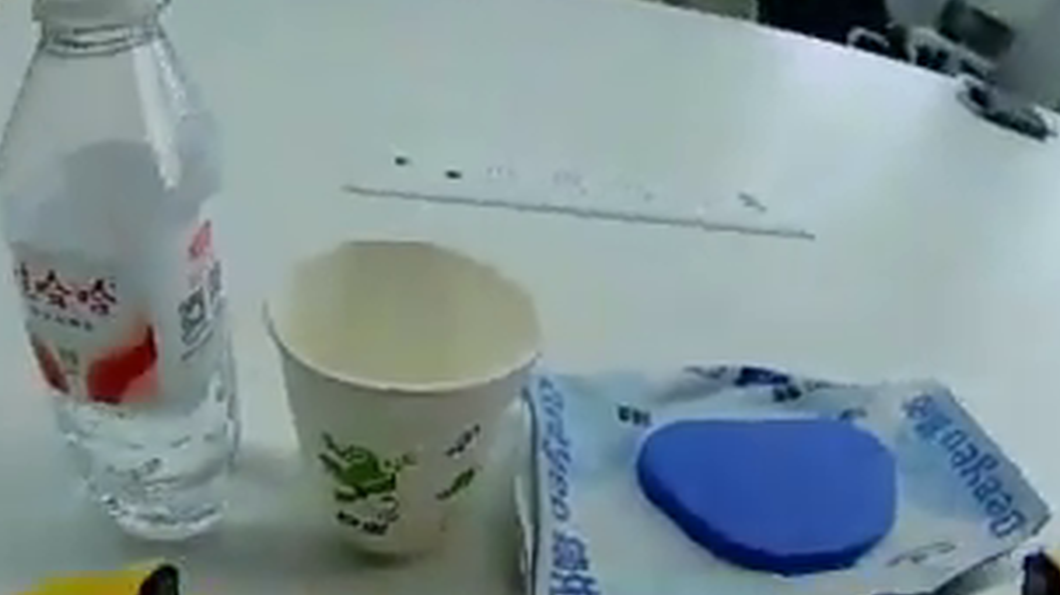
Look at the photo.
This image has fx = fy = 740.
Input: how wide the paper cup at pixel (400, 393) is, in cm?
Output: 6.7cm
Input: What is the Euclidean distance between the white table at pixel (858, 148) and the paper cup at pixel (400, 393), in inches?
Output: 23.0in
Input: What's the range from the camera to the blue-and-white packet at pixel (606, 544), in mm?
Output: 232mm
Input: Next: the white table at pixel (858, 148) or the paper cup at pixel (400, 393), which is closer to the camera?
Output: the paper cup
